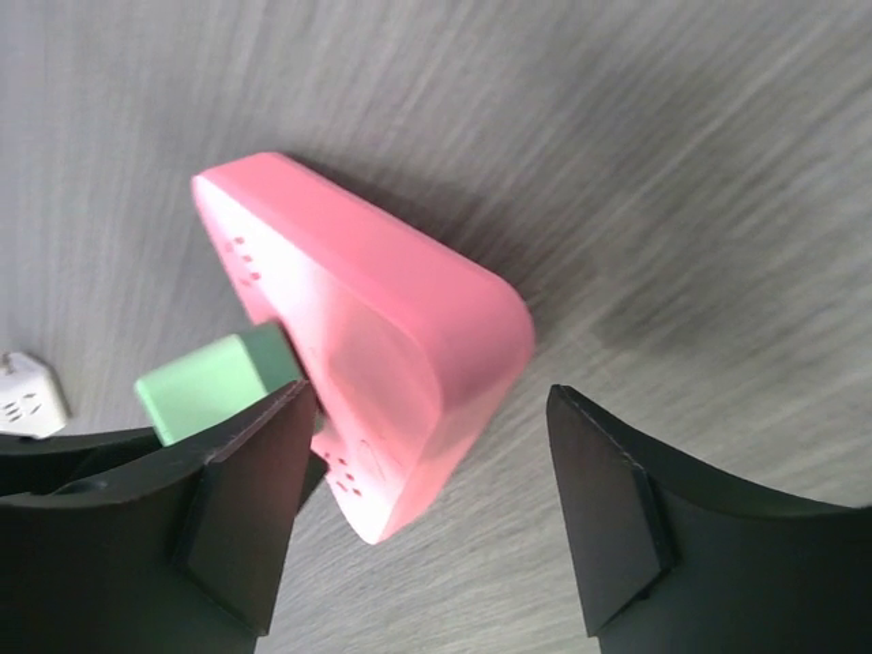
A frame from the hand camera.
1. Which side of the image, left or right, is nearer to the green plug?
left
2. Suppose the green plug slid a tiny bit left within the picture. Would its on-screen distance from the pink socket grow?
yes
